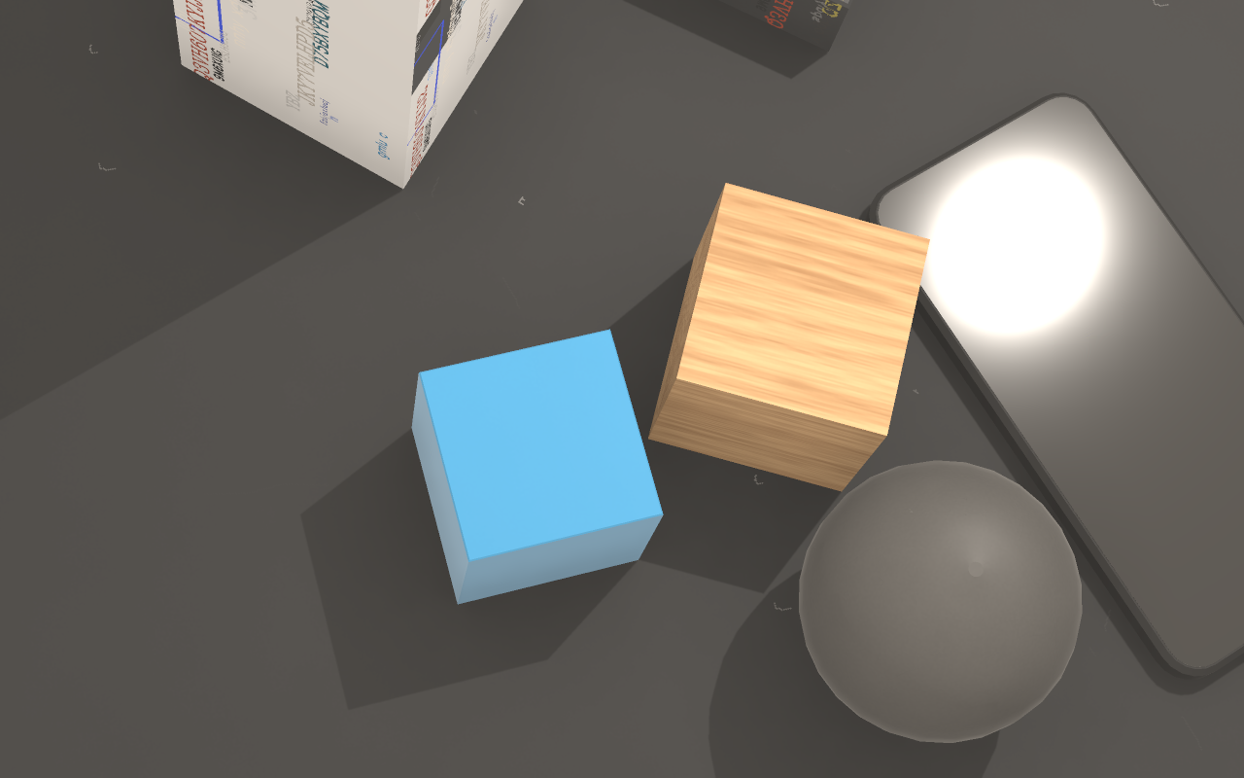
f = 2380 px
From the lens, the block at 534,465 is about 54.9 cm away.
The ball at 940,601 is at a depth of 53.2 cm.
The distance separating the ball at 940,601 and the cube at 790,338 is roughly 7.3 cm.
